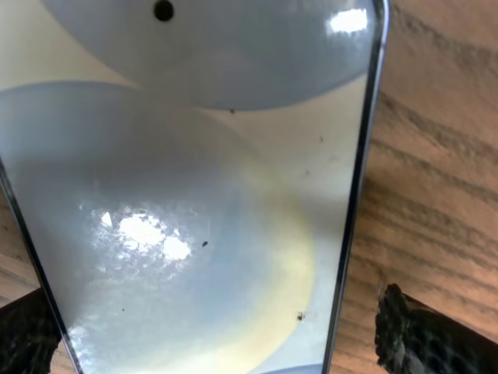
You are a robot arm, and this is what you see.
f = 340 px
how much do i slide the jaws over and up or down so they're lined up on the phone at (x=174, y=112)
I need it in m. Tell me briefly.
Move 0.009 meters to the left and 0.056 meters up.
